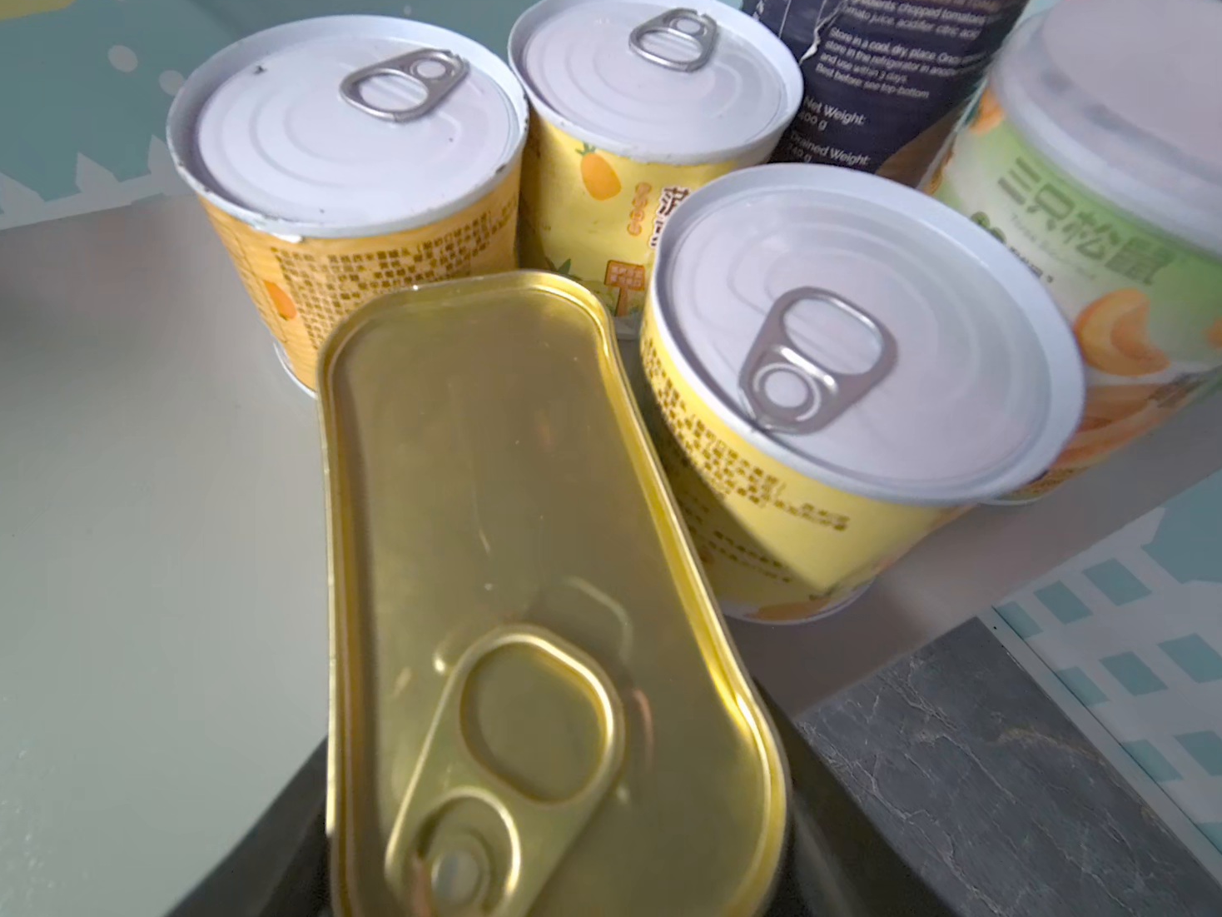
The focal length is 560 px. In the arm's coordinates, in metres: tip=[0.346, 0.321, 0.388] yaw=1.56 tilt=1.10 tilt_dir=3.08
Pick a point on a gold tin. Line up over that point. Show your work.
Gold tin: pixel (558, 772)
Where the gripper would land: (558, 719)
Gap right in the picture: about -0.002 m
Gap up in the picture: about -0.009 m
Picture right, in the arm's axes = (cos(yaw), sin(yaw)) = (cos(1.56), sin(1.56)) = (0.011, 1.000)
Picture up, in the arm's axes = (-sin(yaw), cos(yaw)) = (-1.000, 0.011)
Move = gap right * picture right + gap up * picture up = -0.002 * (0.011, 1.000) + (-0.009) * (-1.000, 0.011) = (0.009, -0.002) m
Target = tip + move = (0.346, 0.321) + (0.009, -0.002) = (0.355, 0.319) m
Distance to move = sqrt(0.009^2 + (-0.002)^2) = 0.009 m
Already lined up (within 0.02 m)? 0.009 < 0.02, so yes
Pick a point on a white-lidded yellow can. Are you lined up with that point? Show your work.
White-lidded yellow can: pixel (658, 78)
Where the gripper would land: (558, 719)
Gap right in the picture: about 0.022 m
Gap up in the picture: about 0.129 m
Picture right, in the arm's axes = (cos(yaw), sin(yaw)) = (cos(1.56), sin(1.56)) = (0.011, 1.000)
Picture up, in the arm's axes = (-sin(yaw), cos(yaw)) = (-1.000, 0.011)
Move = gap right * picture right + gap up * picture up = 0.022 * (0.011, 1.000) + 0.129 * (-1.000, 0.011) = (-0.129, 0.023) m
Target = tip + move = (0.346, 0.321) + (-0.129, 0.023) = (0.217, 0.344) m
Distance to move = sqrt((-0.129)^2 + 0.023^2) = 0.131 m
Lined up (within 0.02 m)? 0.131 >= 0.02, so no
